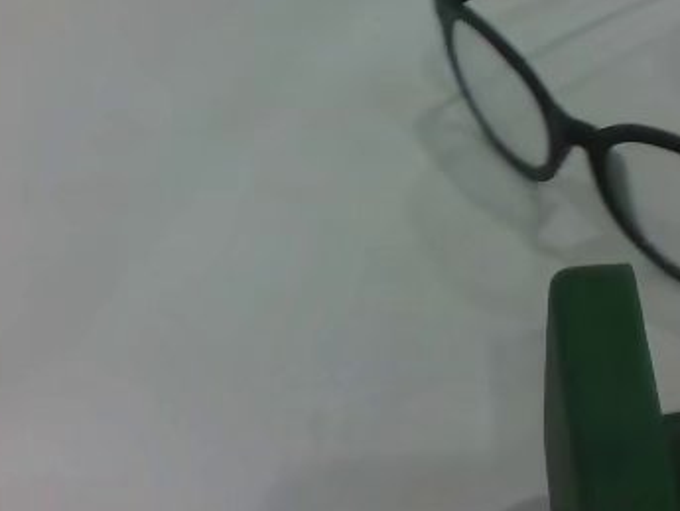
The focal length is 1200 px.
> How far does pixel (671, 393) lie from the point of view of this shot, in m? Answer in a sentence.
From the viewpoint of this photo, pixel (671, 393) is 0.314 metres away.
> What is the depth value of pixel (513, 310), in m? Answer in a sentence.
The depth of pixel (513, 310) is 0.344 metres.
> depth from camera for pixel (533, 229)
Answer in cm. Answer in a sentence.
Seen from the camera, pixel (533, 229) lies at a depth of 36.0 centimetres.
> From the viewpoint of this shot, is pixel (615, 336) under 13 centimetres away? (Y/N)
N.
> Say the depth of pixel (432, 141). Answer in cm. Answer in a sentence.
Looking through the camera, pixel (432, 141) is about 39.6 centimetres away.
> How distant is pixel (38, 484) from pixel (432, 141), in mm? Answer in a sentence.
distance from pixel (432, 141) to pixel (38, 484) is roughly 163 millimetres
